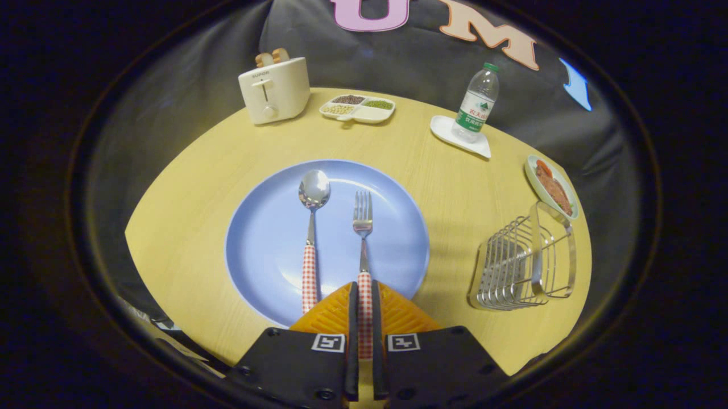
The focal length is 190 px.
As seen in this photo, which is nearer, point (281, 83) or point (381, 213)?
point (381, 213)

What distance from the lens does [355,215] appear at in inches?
8.26

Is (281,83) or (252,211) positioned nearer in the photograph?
(252,211)

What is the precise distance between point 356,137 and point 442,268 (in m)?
0.284

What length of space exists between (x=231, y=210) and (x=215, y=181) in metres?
0.101

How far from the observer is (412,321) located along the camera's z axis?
0.272 ft

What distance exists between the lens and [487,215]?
23.2 centimetres

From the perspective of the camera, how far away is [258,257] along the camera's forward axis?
16.9 cm

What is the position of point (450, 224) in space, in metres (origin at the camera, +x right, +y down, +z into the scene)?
(0.105, 0.018, 0.221)

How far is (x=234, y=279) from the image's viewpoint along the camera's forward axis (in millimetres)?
131

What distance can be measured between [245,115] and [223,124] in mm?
79

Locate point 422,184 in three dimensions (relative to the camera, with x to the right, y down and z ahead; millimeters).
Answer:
(78, -45, 256)

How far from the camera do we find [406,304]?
0.104 m

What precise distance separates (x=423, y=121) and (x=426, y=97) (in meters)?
0.248

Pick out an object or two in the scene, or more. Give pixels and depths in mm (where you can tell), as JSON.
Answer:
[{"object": "round blue plate", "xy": [267, 250], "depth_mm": 177}, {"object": "wire cutlery holder", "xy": [526, 263]}, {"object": "spoon", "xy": [311, 238], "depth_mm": 184}, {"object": "fork", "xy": [363, 244], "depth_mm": 185}, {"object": "light wooden table", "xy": [187, 216]}]

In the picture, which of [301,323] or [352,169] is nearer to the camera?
[301,323]

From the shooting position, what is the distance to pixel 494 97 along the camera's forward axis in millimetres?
227

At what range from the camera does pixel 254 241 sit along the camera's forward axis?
178 millimetres
